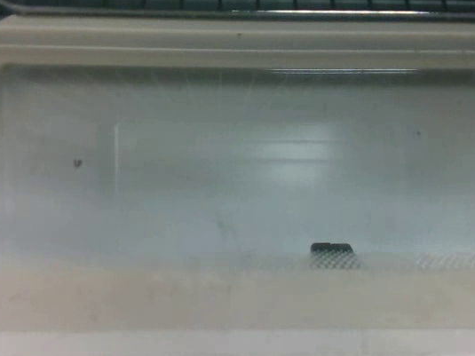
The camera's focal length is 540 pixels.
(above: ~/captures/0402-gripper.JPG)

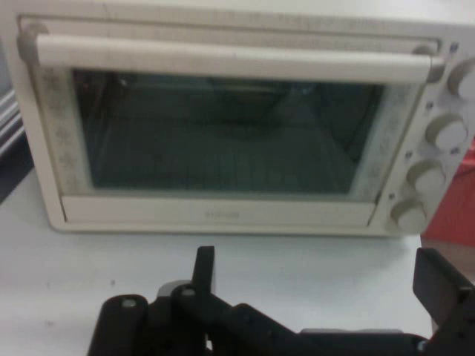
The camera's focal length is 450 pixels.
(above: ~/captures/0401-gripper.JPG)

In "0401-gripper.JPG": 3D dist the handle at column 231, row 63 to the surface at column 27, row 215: 0.393 metres
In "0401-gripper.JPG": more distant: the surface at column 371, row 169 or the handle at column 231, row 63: the surface at column 371, row 169
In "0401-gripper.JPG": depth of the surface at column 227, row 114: 0.495 metres
